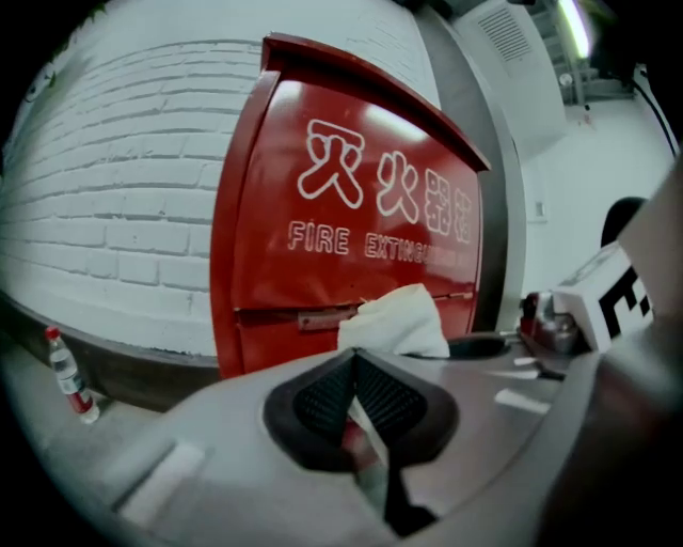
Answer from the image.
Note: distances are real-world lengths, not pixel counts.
I want to know how far the spot at (446, 155) is from the spot at (342, 153). -> 6.2 inches.
Can you tell if the spot at (238, 205) is more than 2.2 inches away from the camera? Return a boolean. -> True
What's the distance from my viewpoint to the spot at (403, 330)? -> 4.5 inches.
From the camera's viewpoint, is the spot at (295, 197) closer in than the spot at (446, 155)? Return a boolean. -> True
what depth is the spot at (342, 153) at -> 4.1 inches.
